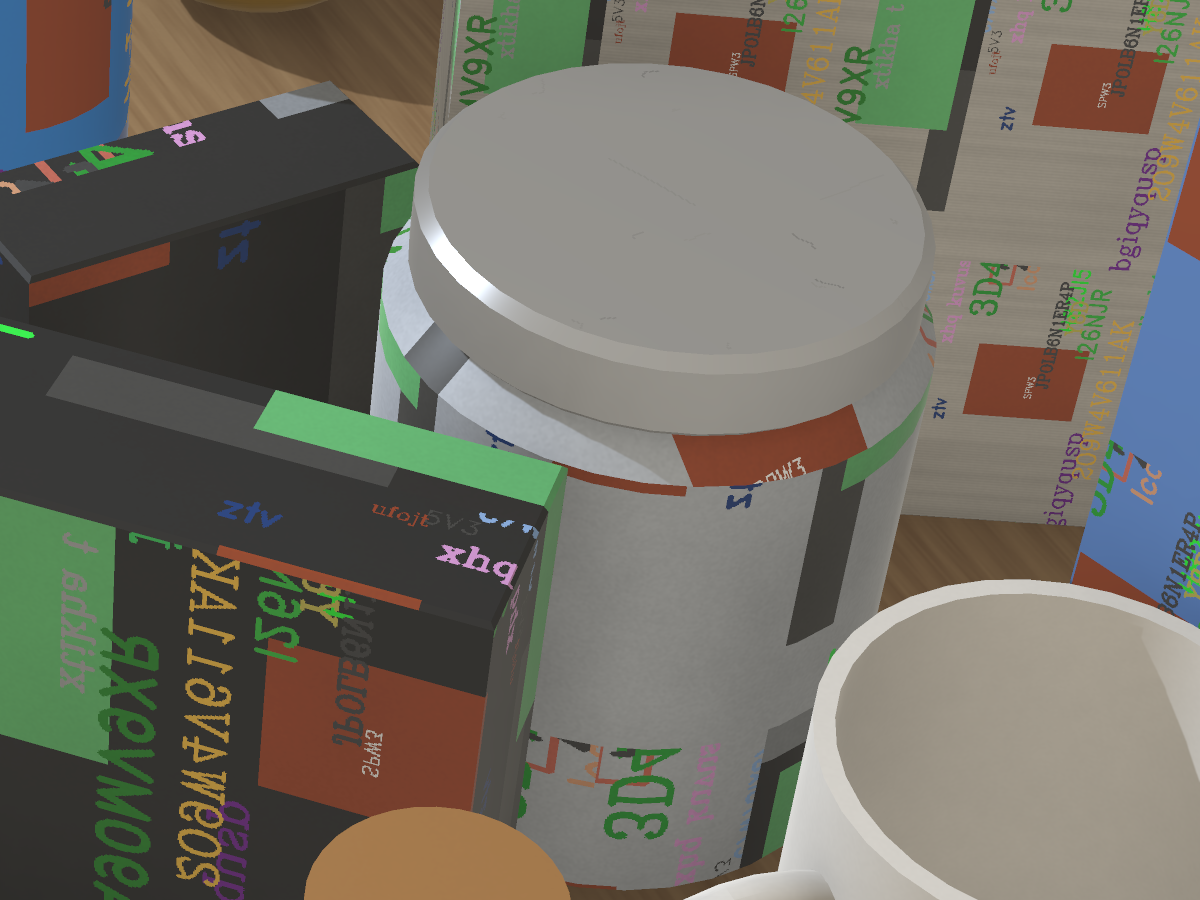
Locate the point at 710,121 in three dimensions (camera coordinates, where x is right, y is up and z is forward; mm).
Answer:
(17, 51, 509)

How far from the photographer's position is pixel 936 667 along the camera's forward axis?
0.462 m

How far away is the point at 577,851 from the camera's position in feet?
1.703

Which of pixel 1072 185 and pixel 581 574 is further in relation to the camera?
pixel 1072 185

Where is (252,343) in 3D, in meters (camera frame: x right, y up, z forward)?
(-0.058, 0.018, 0.545)

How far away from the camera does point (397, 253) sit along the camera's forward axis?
1.653 ft

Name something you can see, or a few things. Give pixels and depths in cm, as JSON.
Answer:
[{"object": "jar", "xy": [684, 423], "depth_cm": 46.8}]

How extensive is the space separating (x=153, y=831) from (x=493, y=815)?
50mm

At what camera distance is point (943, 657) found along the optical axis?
0.461 metres

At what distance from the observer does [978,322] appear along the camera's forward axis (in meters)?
0.587

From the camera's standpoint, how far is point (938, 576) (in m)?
0.603

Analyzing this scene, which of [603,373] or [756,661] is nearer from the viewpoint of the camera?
[603,373]

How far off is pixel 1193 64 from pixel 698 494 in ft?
0.454

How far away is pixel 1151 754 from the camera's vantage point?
1.534ft

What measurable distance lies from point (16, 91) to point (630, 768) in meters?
0.174

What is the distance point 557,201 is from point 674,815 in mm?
101

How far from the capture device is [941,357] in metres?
0.591
